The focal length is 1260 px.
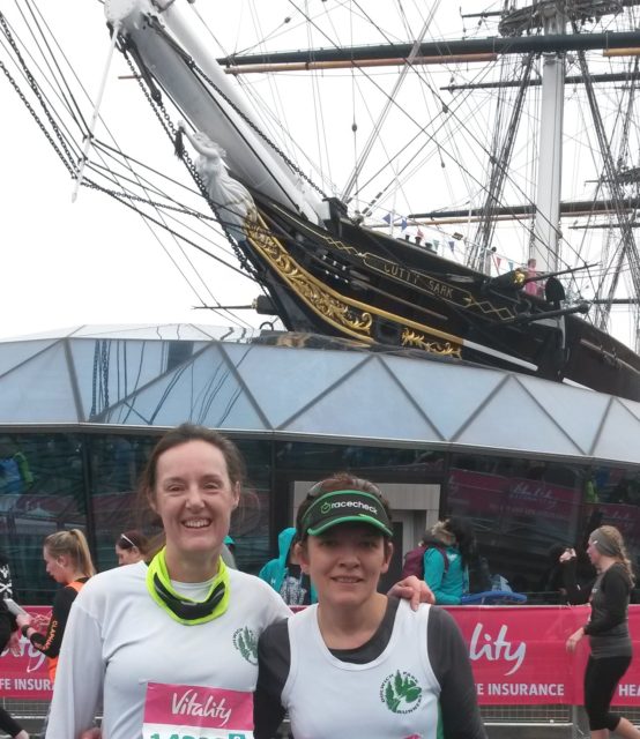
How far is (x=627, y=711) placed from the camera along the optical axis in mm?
7270

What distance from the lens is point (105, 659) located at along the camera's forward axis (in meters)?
2.45

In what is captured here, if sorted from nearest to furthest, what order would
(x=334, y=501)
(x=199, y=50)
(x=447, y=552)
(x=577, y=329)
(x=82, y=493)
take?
1. (x=334, y=501)
2. (x=447, y=552)
3. (x=82, y=493)
4. (x=199, y=50)
5. (x=577, y=329)

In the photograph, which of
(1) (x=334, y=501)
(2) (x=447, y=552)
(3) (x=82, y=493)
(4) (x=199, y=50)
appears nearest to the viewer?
(1) (x=334, y=501)

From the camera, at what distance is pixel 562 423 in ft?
43.9

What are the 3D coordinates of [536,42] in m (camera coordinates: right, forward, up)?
(4.76, 27.78, 7.20)

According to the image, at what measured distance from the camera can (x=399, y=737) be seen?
242 centimetres

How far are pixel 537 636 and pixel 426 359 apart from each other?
267 inches

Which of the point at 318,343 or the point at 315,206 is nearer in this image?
the point at 318,343

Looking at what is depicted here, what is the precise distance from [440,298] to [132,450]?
6817 mm

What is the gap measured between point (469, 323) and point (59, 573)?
13.3m

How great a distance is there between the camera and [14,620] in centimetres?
622

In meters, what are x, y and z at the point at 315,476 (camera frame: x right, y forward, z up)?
(-0.04, 12.13, -1.03)

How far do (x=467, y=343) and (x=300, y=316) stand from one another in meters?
2.72

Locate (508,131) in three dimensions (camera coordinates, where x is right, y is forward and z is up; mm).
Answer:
(4623, 30938, 5838)

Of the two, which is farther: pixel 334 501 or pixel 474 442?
pixel 474 442

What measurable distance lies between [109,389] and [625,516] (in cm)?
563

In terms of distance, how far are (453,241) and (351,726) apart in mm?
16736

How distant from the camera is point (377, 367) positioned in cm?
1318

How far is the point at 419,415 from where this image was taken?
1254cm

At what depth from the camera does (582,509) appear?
13.1 meters

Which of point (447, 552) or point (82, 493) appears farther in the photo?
point (82, 493)

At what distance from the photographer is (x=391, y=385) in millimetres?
12914
